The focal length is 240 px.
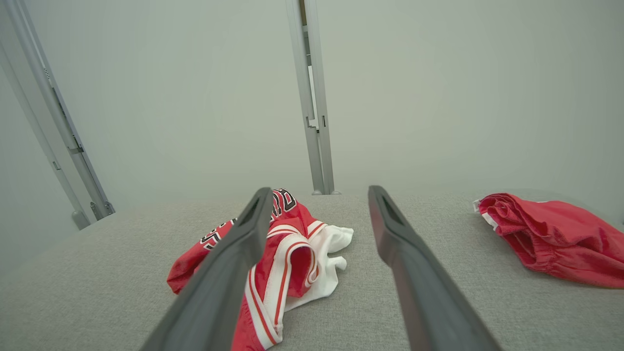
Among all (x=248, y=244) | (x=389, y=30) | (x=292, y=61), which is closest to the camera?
(x=248, y=244)

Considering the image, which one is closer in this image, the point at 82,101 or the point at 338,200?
the point at 338,200

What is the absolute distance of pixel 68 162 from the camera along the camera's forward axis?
3.178ft

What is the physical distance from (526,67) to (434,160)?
1.059 ft

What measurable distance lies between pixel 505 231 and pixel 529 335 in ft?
0.361

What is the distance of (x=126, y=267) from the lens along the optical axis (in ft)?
1.209

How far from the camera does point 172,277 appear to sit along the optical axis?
0.949 ft

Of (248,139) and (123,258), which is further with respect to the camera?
(248,139)

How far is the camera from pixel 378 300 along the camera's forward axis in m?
0.260

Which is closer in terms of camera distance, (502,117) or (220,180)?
(502,117)

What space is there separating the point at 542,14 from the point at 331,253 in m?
0.764

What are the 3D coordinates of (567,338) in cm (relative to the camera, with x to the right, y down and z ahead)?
(22.6, 14.5, 19.7)

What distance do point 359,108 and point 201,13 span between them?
55.9cm

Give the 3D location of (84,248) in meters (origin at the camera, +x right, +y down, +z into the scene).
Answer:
(-0.441, 0.143, 0.450)

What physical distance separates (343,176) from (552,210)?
0.541 m

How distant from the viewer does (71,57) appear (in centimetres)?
84.9

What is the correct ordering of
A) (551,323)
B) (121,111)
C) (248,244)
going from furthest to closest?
(121,111)
(551,323)
(248,244)

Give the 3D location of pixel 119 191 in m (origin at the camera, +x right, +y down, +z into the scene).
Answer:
(-0.855, 0.075, 1.051)

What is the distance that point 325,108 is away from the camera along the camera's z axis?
742 mm

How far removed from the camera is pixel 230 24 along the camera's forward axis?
2.334 ft

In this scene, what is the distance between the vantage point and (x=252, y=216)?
0.093m

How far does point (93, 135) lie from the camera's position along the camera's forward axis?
96.5cm

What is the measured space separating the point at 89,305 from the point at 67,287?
85mm
